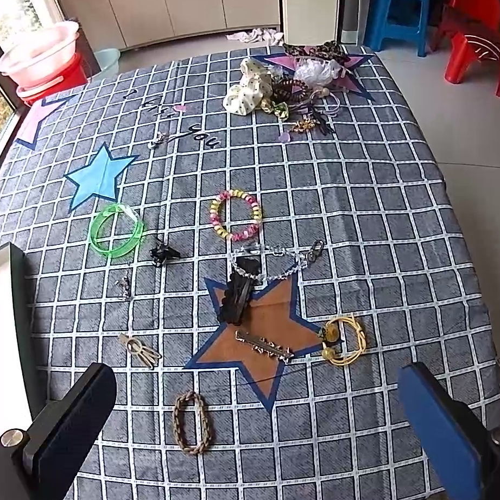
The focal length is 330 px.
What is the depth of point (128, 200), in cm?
43.6
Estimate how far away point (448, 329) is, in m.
0.333
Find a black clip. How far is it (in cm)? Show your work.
Pixel: (238, 291)
Endpoints: (227, 323), (251, 256)
Size in the image = √((251 - 227)² + (323 - 256)²) = 71 px
Real size ≈ 8.2 cm
Distance = focal length × real size / size in the image = 330 × 8.2 / 71 = 38.1 cm
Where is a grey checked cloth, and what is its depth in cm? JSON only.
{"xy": [338, 448], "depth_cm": 29.8}
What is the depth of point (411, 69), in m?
1.354
